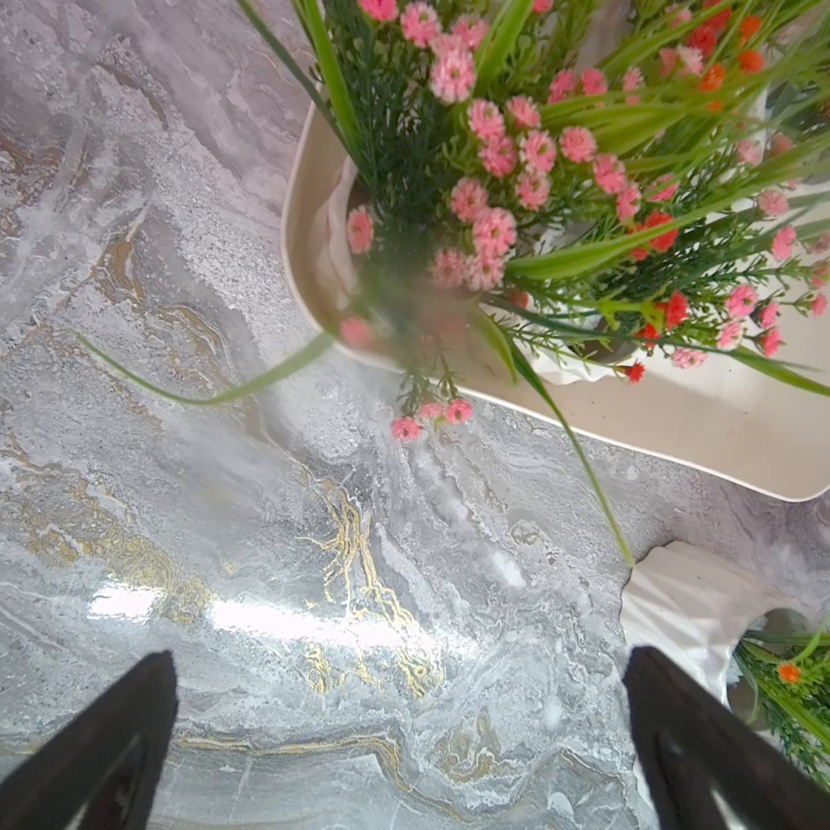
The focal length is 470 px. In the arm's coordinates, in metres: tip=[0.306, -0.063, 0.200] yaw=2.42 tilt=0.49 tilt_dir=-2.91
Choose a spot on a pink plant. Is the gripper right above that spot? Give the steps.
Pink plant: pixel (360, 220)
Where the gripper would land: (308, 475)
Offset right in the picture ≈ 0.001 m
Offset up in the picture ≈ 0.097 m
Picture right, in the arm's axes = (cos(yaw), sin(yaw)) = (cos(2.42), sin(2.42)) = (-0.751, 0.661)
Picture up, in the arm's axes = (-sin(yaw), cos(yaw)) = (-0.661, -0.751)
Move = offset right × picture right + offset up × picture up = 0.001 × (-0.751, 0.661) + 0.097 × (-0.661, -0.751) = (-0.065, -0.072) m
New position = tip + move = (0.306, -0.063) + (-0.065, -0.072) = (0.241, -0.135) m
Length of the move = √((-0.065)² + (-0.072)²) = 0.097 m
Lined up (within 0.02 m)? 0.097 ≥ 0.02, so no
